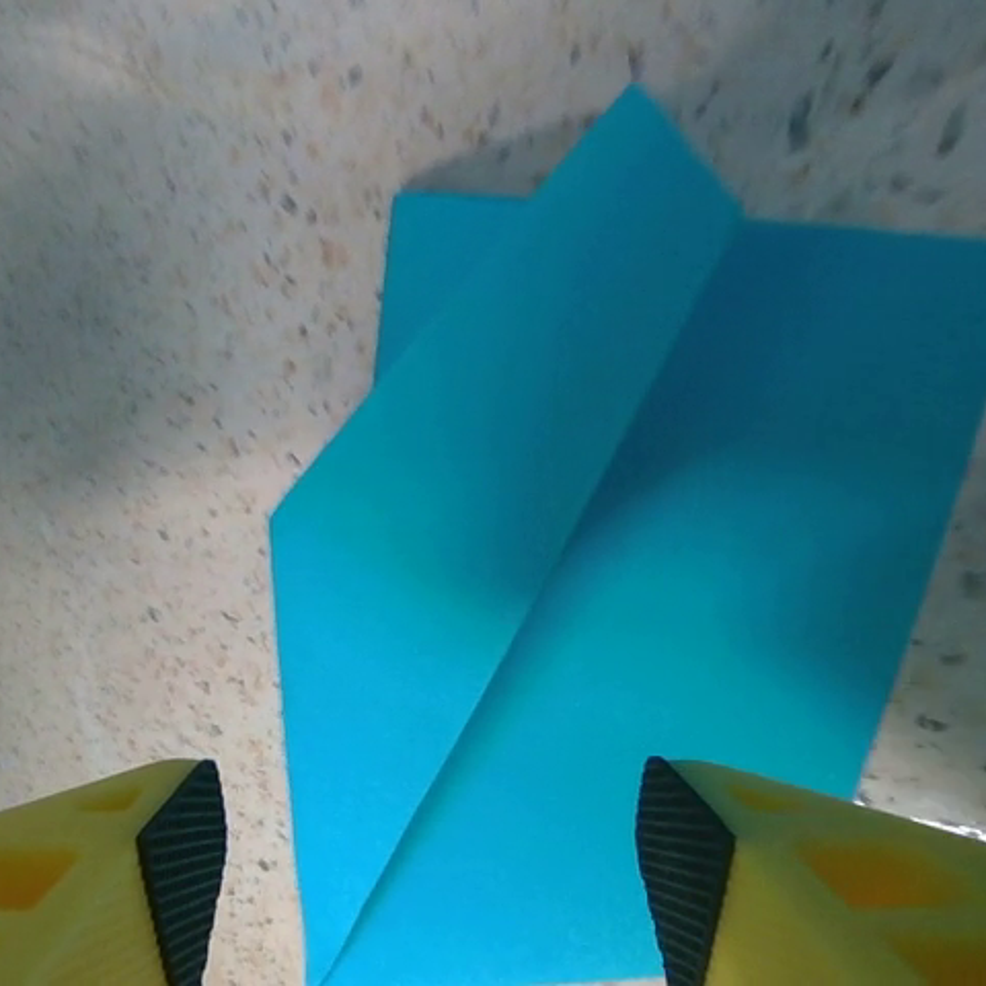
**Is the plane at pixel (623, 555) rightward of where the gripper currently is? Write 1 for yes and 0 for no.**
1

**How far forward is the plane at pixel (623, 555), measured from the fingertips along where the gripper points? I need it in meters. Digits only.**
0.035

